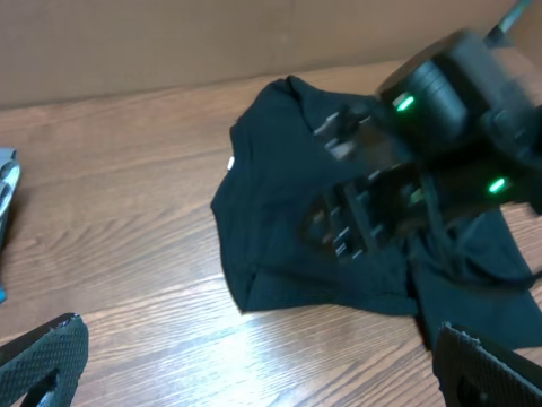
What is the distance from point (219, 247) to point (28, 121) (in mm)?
379

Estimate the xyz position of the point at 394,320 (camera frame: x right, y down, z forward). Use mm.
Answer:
(170, 161, 507)

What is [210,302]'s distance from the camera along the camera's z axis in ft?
1.563

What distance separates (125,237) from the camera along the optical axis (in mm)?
504

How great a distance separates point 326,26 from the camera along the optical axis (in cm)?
68.9

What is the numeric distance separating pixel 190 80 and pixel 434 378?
614 millimetres

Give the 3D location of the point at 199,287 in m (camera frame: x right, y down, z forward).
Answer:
(-0.095, 0.112, 0.484)

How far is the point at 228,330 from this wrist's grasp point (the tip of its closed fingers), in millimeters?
390

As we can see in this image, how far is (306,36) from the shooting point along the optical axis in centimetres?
69.2

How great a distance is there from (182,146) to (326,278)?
31.5cm

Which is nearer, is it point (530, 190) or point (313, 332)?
point (530, 190)

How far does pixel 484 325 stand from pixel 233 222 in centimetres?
39.0

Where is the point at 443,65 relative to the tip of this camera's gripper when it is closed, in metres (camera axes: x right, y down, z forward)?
(0.110, -0.120, 0.134)

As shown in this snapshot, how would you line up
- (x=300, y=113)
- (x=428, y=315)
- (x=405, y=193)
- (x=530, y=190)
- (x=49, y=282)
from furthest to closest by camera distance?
(x=300, y=113) → (x=428, y=315) → (x=49, y=282) → (x=405, y=193) → (x=530, y=190)

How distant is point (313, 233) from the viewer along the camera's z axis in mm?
361

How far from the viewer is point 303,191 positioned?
0.596 metres

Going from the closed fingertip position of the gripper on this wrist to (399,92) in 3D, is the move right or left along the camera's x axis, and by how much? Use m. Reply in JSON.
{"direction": "right", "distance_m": 0.088}

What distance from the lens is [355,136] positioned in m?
0.328

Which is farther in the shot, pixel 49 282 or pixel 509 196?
pixel 49 282

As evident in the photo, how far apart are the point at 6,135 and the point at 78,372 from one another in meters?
0.613

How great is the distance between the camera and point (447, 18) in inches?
31.89

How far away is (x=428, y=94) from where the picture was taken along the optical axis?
239mm

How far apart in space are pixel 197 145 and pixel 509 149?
478 millimetres

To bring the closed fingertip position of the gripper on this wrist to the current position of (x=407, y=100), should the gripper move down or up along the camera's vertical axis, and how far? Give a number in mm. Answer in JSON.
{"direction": "up", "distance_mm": 103}

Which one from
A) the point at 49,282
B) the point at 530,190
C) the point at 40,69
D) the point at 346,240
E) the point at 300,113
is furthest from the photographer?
the point at 300,113

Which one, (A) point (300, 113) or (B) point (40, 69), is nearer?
(B) point (40, 69)

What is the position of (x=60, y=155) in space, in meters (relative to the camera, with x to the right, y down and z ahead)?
(-0.326, -0.074, 0.558)
